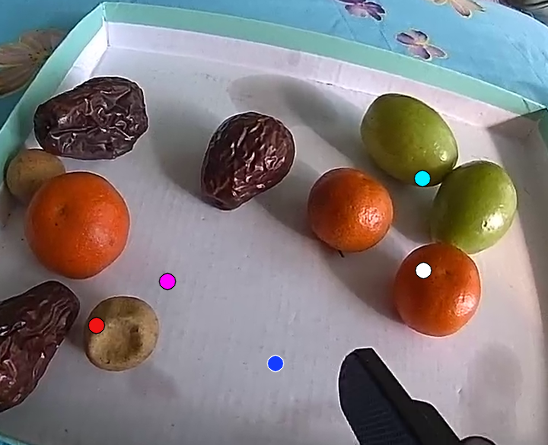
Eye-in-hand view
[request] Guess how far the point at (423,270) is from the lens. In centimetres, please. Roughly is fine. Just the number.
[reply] 17
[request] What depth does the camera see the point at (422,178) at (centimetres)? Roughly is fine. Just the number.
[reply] 22
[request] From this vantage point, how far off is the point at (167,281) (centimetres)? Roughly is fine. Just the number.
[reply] 18
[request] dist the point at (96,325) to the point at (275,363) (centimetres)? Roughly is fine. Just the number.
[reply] 7
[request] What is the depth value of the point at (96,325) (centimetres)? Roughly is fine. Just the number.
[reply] 14
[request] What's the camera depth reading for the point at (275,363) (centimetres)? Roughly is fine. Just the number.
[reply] 17
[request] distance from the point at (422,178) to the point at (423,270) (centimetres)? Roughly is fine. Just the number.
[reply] 6
